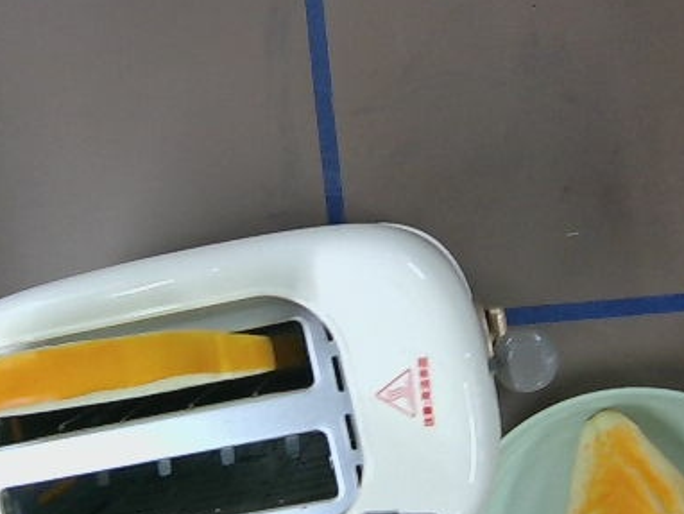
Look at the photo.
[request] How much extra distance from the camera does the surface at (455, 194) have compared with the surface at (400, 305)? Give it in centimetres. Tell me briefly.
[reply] Estimated 15.6 cm.
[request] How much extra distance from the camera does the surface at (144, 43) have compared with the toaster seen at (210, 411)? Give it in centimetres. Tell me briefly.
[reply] Estimated 15.0 cm.
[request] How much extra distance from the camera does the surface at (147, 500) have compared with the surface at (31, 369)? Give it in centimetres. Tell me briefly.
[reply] Estimated 10.7 cm.
